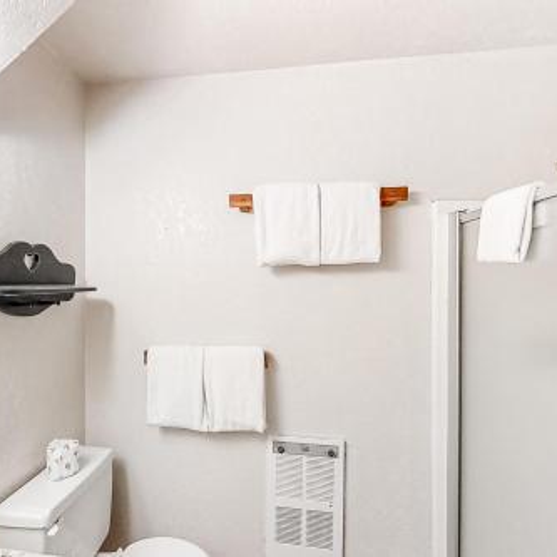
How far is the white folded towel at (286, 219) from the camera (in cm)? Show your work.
Endpoints: (288, 182), (287, 265)
Actual span ≈ 29.7 cm
Span in the image = √((288 - 287)² + (265 - 182)²) = 83 px
Focal length ≈ 430 px
Depth = focal length · actual span / span in the image = 430 · 29.7 / 83 = 153.9 cm
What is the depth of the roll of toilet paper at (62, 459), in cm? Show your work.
Endpoints: (62, 438), (62, 479)
Actual span ≈ 13.4 cm
Span in the image = 479 - 438 = 41 px
Depth = focal length · actual span / span in the image = 430 · 13.4 / 41 = 140.5 cm
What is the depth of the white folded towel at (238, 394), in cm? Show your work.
Endpoints: (235, 346), (235, 432)
Actual span ≈ 32.5 cm
Span in the image = 432 - 346 = 86 px
Depth = focal length · actual span / span in the image = 430 · 32.5 / 86 = 162.5 cm
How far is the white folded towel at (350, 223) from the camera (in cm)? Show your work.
Endpoints: (349, 181), (349, 264)
Actual span ≈ 29.1 cm
Span in the image = 264 - 181 = 83 px
Depth = focal length · actual span / span in the image = 430 · 29.1 / 83 = 150.8 cm
